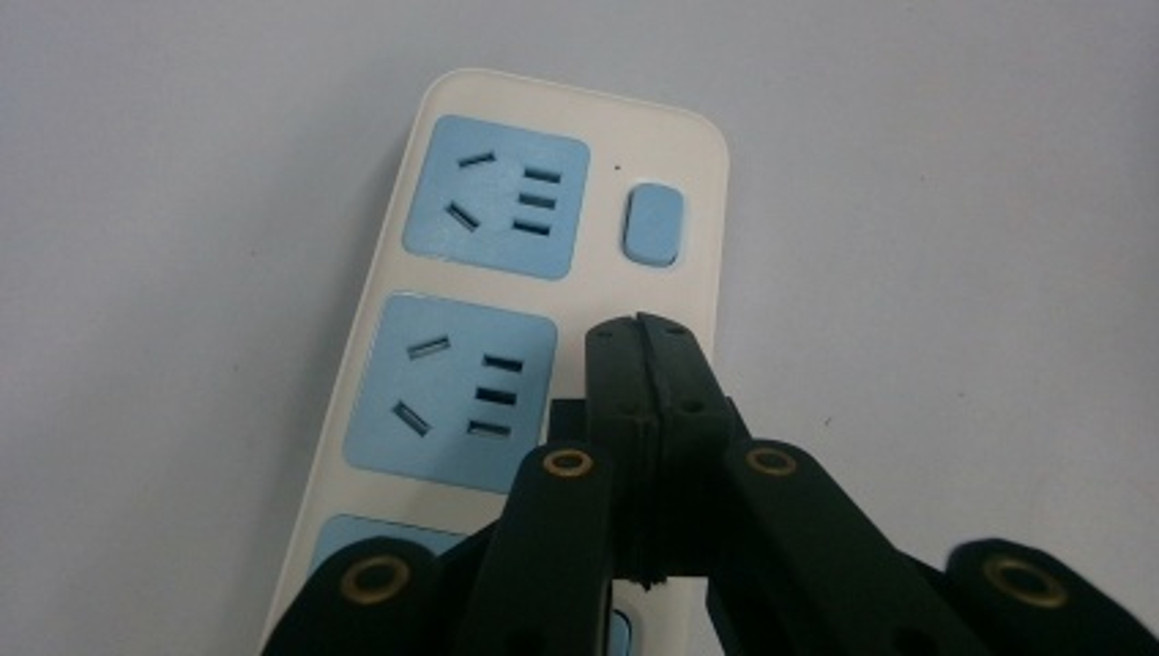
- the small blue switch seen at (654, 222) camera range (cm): 12.8
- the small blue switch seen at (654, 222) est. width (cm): 1.2
